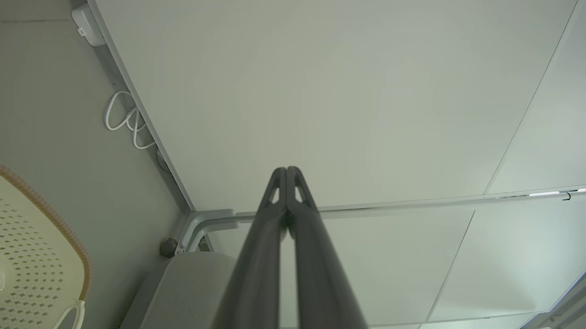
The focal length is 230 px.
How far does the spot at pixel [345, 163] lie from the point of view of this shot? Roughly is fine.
~79 cm

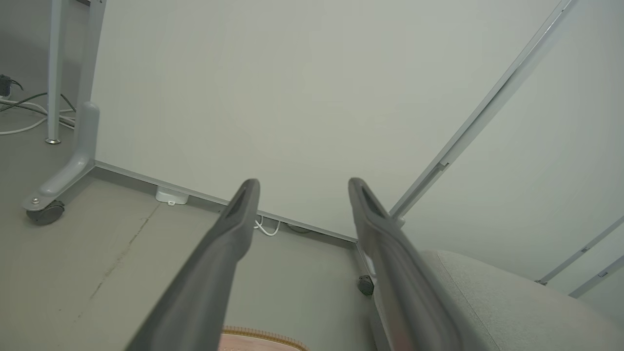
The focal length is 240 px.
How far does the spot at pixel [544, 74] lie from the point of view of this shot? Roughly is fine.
~67 cm

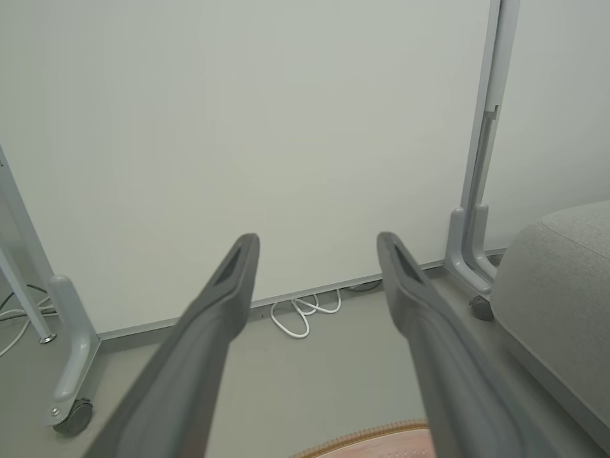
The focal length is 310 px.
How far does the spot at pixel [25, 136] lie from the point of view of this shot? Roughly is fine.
~54 cm

